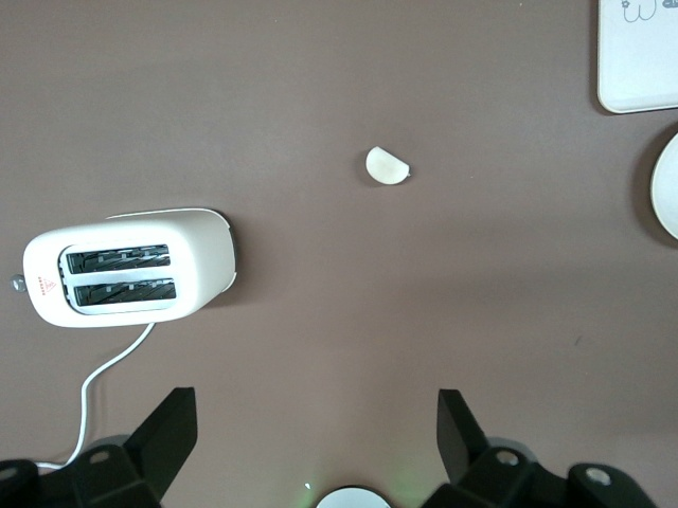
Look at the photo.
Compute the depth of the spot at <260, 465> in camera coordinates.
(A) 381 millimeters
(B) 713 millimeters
(B) 713 millimeters
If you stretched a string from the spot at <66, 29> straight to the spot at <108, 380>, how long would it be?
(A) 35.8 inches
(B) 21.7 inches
(B) 21.7 inches
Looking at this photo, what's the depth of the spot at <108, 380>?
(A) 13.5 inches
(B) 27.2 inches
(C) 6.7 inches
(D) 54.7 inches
(B) 27.2 inches
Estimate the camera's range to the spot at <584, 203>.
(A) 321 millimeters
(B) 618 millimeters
(B) 618 millimeters
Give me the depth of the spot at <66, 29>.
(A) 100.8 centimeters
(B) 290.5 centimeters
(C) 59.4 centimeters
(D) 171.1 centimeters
(C) 59.4 centimeters
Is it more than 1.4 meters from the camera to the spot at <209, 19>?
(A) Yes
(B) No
(B) No
